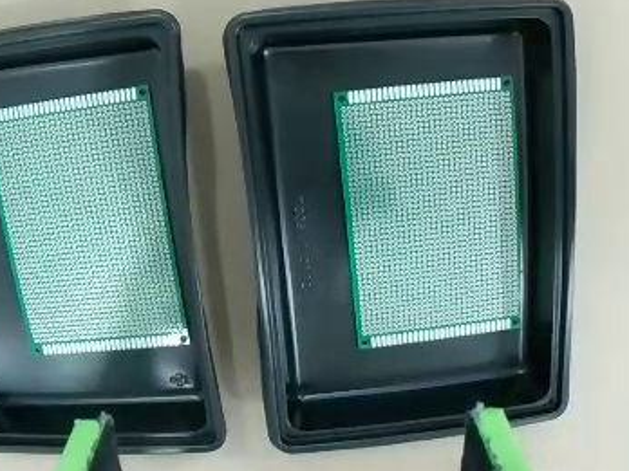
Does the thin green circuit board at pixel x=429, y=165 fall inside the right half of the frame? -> yes
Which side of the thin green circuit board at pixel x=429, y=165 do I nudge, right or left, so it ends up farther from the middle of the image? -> left
